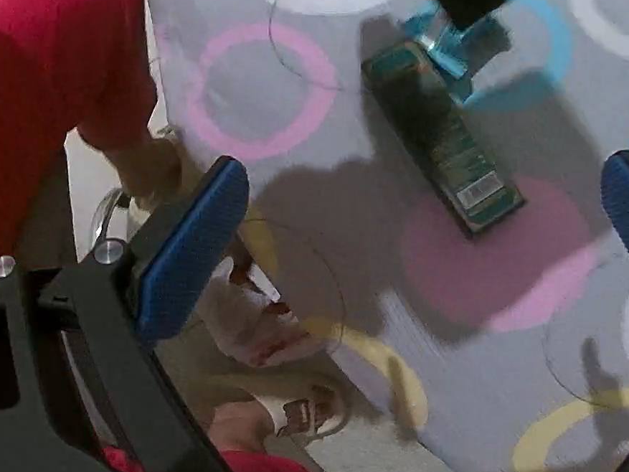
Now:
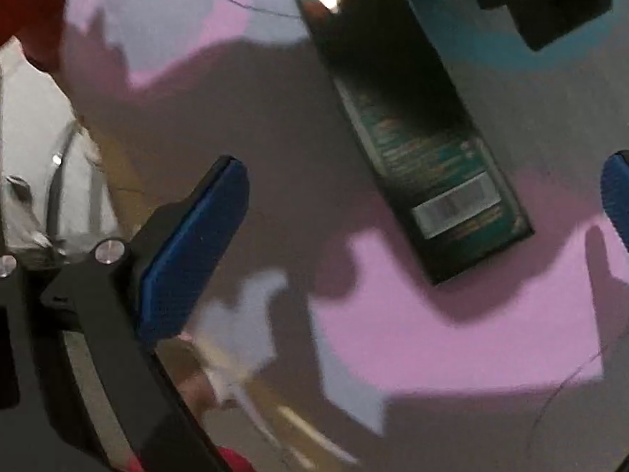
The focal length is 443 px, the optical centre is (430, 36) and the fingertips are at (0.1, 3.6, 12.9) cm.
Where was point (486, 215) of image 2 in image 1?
[497, 194]
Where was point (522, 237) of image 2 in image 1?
[520, 206]
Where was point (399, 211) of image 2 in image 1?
[447, 196]
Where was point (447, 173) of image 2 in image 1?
[471, 172]
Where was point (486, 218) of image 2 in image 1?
[497, 196]
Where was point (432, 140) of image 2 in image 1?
[460, 155]
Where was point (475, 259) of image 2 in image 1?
[493, 220]
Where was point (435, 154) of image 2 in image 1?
[463, 162]
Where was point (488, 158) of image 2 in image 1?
[493, 162]
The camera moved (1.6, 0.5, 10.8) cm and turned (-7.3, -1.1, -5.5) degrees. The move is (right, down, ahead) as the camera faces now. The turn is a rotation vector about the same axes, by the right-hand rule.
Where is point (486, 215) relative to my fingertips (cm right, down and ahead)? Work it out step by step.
Match in image 1: (497, 194)
Lens distortion: small
Without the rotation = (497, 194) rotated by (7.3, 1.1, 5.5) degrees = (491, 139)
Shift in y = 139 - 215 = -76 px
Pixels from centre = 139 - 36 = 103 px
Depth = (focal length × move down - pixels from centre × move ahead) / shift = (443 × 0.5 - 103 × 10.8) / (-76) = (221.5 - 1112.4) / (-76) = -890.9 / (-76) = 11.7 cm
Right of the camera ≈ 1.6 cm
Down from the camera ≈ 5.1 cm
Offset = (right, down, depth) - fingertips = (1.6, 5.1, 11.7) - (0.1, 3.6, 12.9) = (1.5, 1.5, -1.2) cm
Is that point where the fingertips would close? maybe
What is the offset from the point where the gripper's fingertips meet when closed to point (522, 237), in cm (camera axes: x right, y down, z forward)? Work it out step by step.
Match in image 1: (520, 206)
Lens distortion: large, but it has little effect on this depth
Without the rotation = (520, 206) rotated by (7.3, 1.1, 5.5) degrees = (512, 152)
Shift in y = 152 - 237 = -85 px
Pixels from centre = 152 - 36 = 116 px
Depth = (focal length × move down - pixels from centre × move ahead) / shift = (443 × 0.5 - 116 × 10.8) / (-85) = (221.5 - 1252.8) / (-85) = -1031.3 / (-85) = 12.1 cm
Right of the camera ≈ 2.8 cm
Down from the camera ≈ 6.0 cm
Offset = (right, down, depth) - fingertips = (2.8, 6.0, 12.1) - (0.1, 3.6, 12.9) = (2.7, 2.4, -0.8) cm
Is that point where the fingertips would close? no
